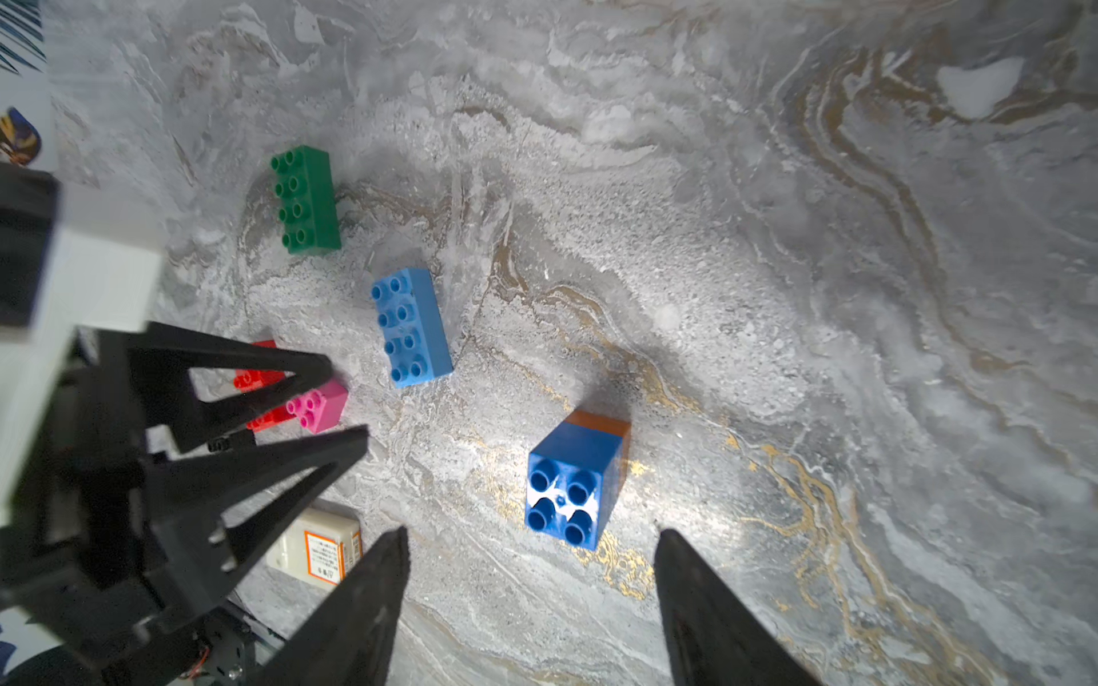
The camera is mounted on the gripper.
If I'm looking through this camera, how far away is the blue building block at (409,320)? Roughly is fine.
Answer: 23 centimeters
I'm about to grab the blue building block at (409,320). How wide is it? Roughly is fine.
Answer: 4 centimeters
